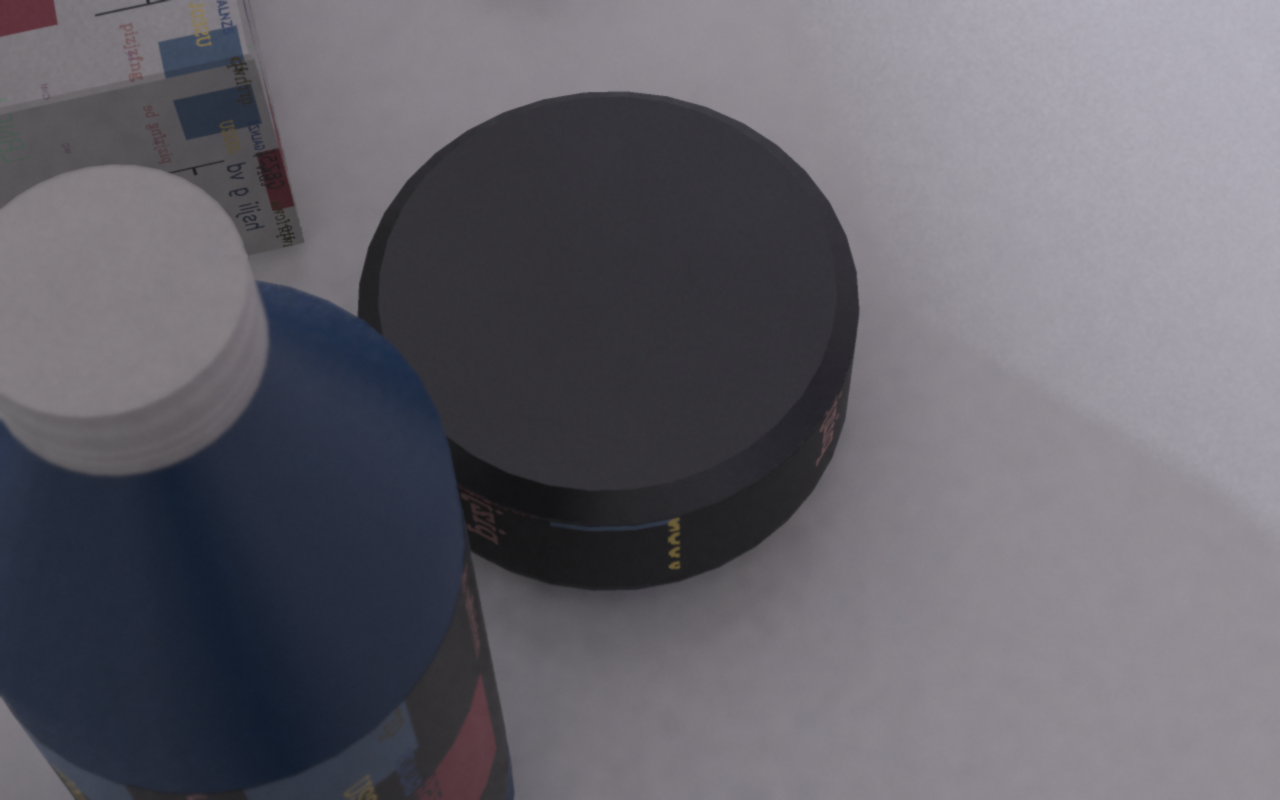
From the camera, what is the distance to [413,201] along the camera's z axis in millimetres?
394

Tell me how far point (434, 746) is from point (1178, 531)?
0.156m

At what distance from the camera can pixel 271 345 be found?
25.5cm

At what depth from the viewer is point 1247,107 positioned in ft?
1.454

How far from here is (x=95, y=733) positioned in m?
0.265

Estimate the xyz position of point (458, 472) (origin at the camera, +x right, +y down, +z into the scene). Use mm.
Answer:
(-29, 12, 373)

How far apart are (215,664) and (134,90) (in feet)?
0.492

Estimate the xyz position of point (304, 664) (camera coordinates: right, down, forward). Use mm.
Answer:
(-38, 30, 263)

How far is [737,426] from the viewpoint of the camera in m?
0.373

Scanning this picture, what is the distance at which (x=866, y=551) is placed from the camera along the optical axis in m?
0.400

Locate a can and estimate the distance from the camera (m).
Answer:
(620, 333), 0.381 m

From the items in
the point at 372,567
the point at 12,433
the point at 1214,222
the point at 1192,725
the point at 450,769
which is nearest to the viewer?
the point at 12,433

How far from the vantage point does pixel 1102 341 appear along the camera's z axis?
1.376 feet

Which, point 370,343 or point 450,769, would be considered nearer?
point 370,343

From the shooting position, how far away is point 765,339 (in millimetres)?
380

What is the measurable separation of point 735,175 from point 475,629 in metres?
0.117

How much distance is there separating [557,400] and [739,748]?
2.59 inches

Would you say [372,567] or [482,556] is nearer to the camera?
[372,567]
